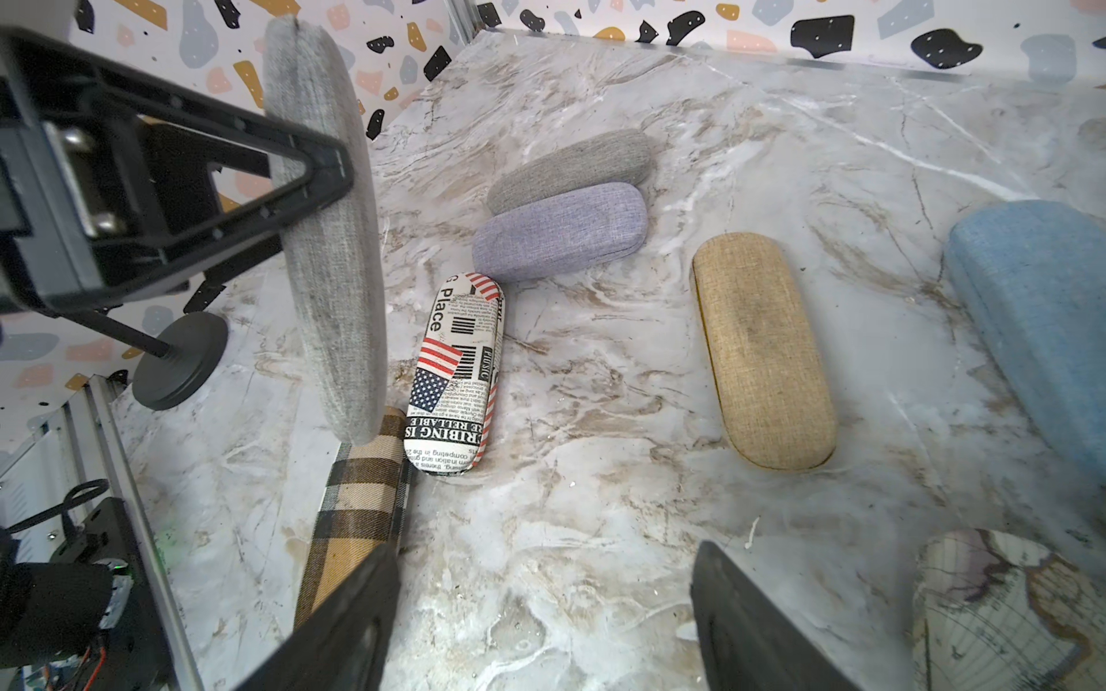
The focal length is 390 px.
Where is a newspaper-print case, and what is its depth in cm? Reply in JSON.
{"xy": [451, 406], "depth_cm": 28.7}
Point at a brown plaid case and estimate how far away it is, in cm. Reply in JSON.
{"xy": [359, 521], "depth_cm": 25.7}
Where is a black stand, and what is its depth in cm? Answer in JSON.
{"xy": [182, 356], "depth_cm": 43.9}
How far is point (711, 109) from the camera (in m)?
0.39
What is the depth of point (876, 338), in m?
0.25
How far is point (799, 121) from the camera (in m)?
0.35
